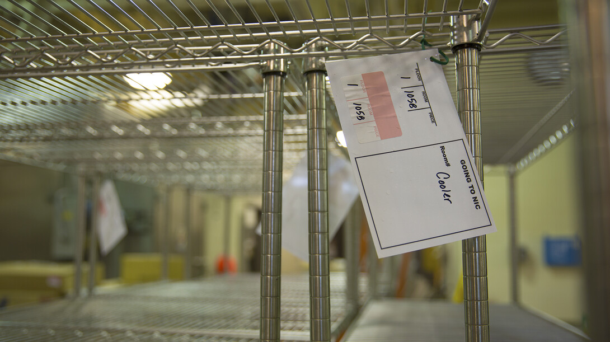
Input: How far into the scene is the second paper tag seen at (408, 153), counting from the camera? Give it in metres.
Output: 0.628 metres
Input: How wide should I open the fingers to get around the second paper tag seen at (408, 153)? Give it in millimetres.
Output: 121 millimetres
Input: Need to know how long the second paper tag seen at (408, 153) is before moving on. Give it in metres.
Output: 0.210 metres
